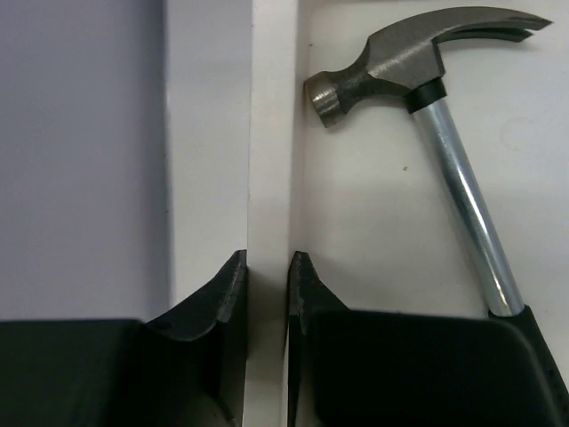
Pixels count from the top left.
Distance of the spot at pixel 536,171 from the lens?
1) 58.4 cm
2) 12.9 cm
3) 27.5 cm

2

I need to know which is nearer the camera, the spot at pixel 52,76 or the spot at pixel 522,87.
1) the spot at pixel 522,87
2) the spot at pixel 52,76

1

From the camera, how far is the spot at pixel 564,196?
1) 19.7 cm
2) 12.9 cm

2

